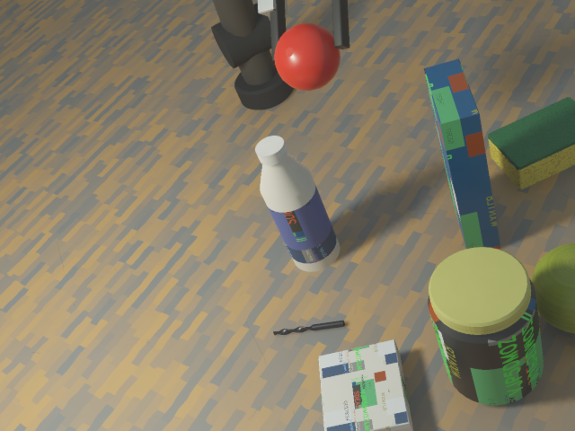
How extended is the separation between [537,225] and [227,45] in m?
0.480

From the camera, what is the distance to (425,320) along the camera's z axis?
2.325ft

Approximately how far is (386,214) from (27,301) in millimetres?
473

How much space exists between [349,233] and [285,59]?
0.739 ft

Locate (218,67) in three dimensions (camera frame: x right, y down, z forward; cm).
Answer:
(-11.3, -24.3, 117.0)

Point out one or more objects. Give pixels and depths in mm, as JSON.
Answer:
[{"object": "sponge", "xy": [546, 142], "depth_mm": 771}, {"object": "box", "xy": [463, 153], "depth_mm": 646}, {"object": "bottle", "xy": [296, 206], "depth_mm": 728}]

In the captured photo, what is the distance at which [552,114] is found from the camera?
798mm

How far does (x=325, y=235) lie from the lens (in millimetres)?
773

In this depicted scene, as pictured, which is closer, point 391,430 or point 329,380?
point 391,430

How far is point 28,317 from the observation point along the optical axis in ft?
2.944

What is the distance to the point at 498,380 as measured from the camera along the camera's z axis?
1.929 feet

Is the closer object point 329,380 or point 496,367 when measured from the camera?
point 496,367

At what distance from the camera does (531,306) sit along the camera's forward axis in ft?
1.826

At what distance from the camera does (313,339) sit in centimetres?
73.6

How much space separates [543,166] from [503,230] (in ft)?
0.283

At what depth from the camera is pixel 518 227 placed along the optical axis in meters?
0.751

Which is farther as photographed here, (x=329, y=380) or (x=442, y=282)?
(x=329, y=380)

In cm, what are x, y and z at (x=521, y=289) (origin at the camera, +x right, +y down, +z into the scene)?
(18.3, 5.8, 54.9)
